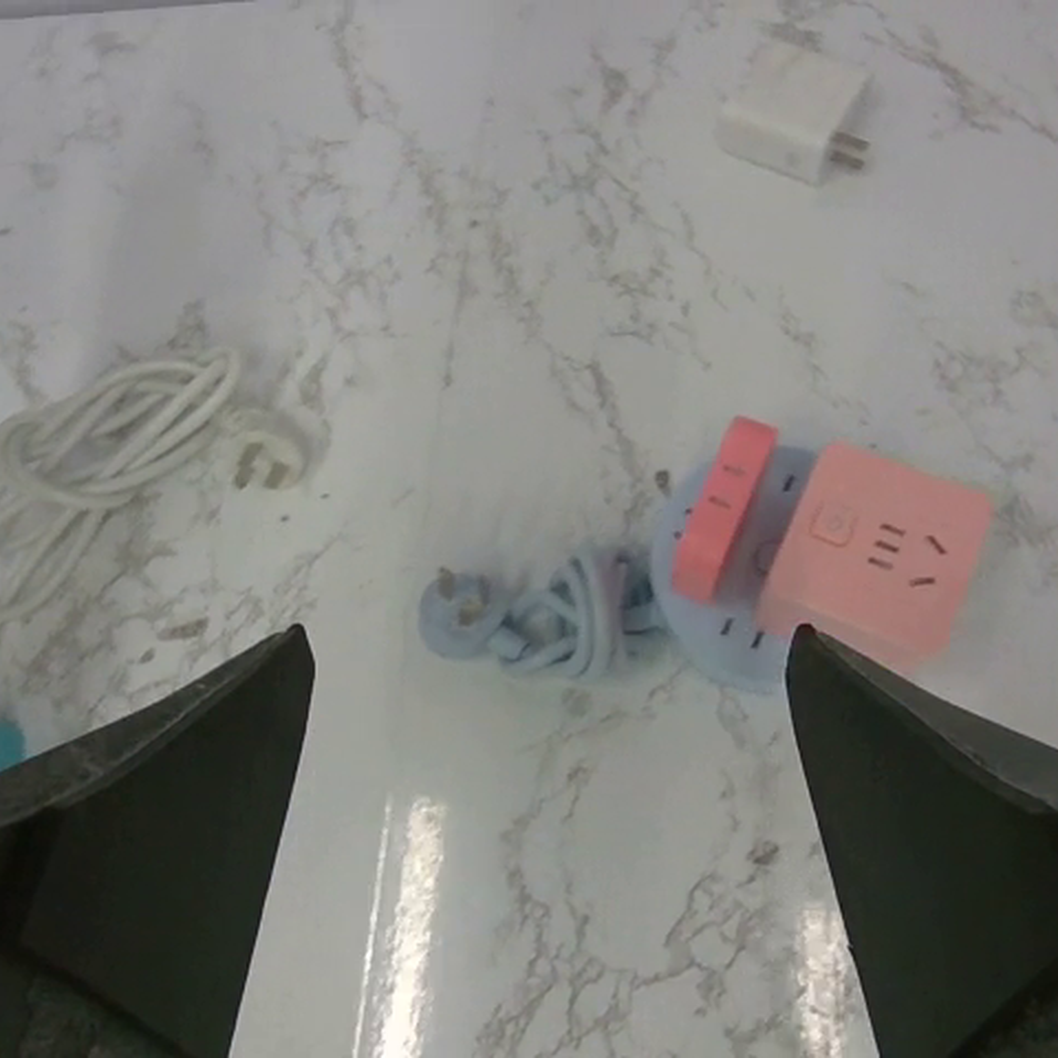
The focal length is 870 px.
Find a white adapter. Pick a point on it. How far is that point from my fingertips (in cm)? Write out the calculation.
Where the fingertips would meet: at (547, 651), depth ≈ 14.9 cm
White adapter: at (794, 111), depth ≈ 42.4 cm
Forward = object depth − fingertip depth = 42.4 − 14.9 = 27.5 cm
Right of the fingertips ≈ 11.9 cm
Down from the fingertips ≈ -22.8 cm
Straight-line distance = √(forward² + right² + down²) = √(27.5² + 11.9² + (-22.8)²) = 37.7 cm
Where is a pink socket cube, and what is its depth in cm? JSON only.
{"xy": [871, 552], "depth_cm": 28.4}
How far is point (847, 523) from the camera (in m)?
0.287
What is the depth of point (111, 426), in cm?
44.0
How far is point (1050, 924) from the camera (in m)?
0.071
